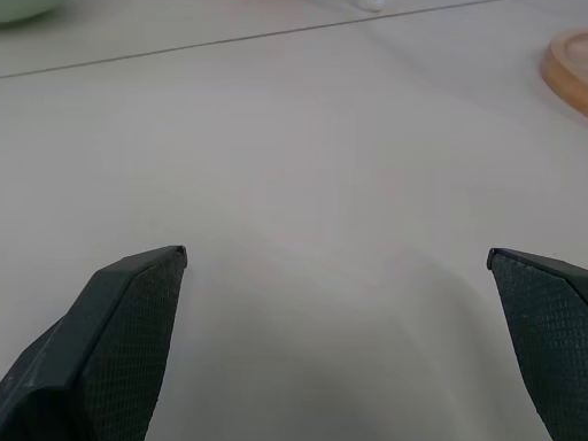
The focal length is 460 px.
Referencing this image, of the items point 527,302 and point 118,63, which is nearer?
point 527,302

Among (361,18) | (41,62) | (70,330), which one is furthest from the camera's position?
(361,18)

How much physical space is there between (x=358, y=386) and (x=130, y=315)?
0.183 ft

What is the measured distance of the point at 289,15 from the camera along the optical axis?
0.271m

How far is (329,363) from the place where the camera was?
0.106 meters

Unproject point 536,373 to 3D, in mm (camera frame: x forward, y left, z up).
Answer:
(81, -45, -28)

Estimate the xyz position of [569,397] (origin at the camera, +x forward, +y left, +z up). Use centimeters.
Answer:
(7.1, -4.4, -2.9)

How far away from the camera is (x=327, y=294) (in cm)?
12.0

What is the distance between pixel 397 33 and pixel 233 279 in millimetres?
206

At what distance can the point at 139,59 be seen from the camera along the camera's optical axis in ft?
0.697

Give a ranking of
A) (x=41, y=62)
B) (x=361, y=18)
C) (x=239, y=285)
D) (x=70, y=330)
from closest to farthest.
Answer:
1. (x=70, y=330)
2. (x=239, y=285)
3. (x=41, y=62)
4. (x=361, y=18)

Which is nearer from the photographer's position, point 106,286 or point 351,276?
point 106,286

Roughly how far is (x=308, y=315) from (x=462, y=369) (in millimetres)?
39

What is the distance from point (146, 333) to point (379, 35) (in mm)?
234

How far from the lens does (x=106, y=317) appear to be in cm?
6.6

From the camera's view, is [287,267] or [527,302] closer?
[527,302]

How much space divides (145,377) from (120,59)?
0.585 ft

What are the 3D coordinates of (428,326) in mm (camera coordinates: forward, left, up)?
(114, -34, -27)

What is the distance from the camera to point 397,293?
0.121 metres

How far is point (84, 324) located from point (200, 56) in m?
0.183

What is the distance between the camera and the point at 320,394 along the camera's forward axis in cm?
10.0

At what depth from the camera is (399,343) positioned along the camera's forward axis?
0.363ft

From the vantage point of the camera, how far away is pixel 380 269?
0.416ft
